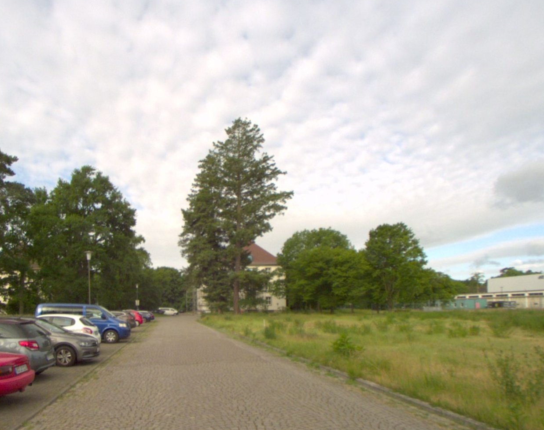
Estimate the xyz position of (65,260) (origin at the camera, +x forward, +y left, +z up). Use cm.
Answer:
(6070, 3358, -649)

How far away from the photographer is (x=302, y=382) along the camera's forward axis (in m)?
9.00

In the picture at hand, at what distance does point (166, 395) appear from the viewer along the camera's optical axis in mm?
6992

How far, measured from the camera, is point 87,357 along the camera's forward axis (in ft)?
32.9

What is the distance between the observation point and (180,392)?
7299mm

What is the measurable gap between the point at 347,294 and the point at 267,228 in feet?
50.8

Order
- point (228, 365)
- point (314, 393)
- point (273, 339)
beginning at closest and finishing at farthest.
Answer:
point (314, 393), point (228, 365), point (273, 339)

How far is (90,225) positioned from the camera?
6178 centimetres

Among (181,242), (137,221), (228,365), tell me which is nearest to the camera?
(228,365)

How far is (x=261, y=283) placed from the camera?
196 feet

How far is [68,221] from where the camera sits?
2368 inches

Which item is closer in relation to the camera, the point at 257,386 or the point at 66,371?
the point at 257,386

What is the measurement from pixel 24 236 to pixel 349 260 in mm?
47531

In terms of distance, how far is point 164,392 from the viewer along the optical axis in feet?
24.0

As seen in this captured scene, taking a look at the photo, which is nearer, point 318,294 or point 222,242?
point 222,242

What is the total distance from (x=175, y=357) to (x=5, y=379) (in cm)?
790

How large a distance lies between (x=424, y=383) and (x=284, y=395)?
3.12m

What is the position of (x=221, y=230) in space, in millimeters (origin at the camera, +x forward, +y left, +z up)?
(60732, 7620, -2101)

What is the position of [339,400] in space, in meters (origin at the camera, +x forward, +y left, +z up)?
(7.32, -1.26, -3.35)

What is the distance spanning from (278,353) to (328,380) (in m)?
5.26

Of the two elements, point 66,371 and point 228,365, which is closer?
point 66,371

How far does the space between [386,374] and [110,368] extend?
7.34 metres

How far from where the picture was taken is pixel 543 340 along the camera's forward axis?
18.6 m
